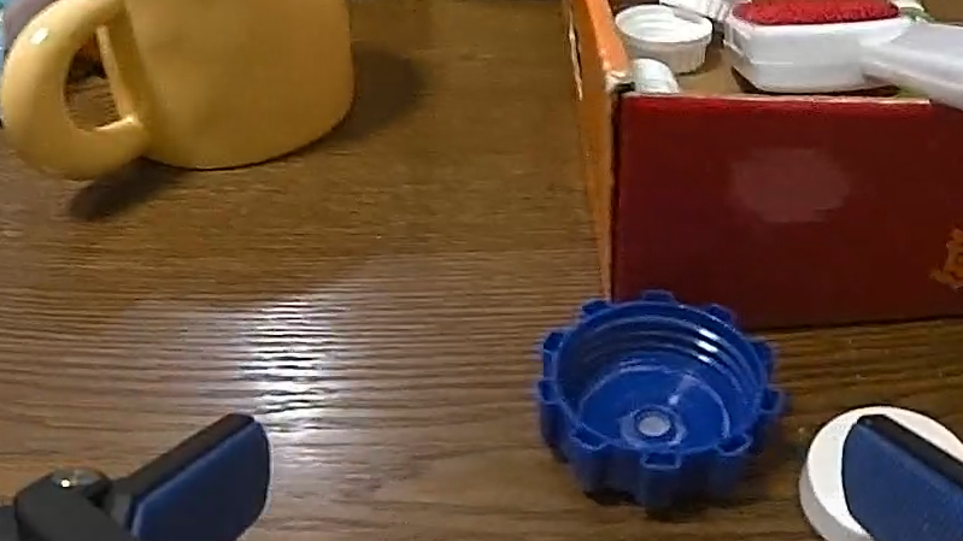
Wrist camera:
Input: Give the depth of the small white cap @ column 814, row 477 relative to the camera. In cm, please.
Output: 18.3 cm.
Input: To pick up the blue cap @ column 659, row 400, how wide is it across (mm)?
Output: 52 mm.
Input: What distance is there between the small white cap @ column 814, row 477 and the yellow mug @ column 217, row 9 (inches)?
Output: 9.0 in.
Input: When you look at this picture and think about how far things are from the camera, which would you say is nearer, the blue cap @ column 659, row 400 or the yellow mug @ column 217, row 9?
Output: The blue cap.
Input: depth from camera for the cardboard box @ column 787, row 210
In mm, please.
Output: 211 mm.
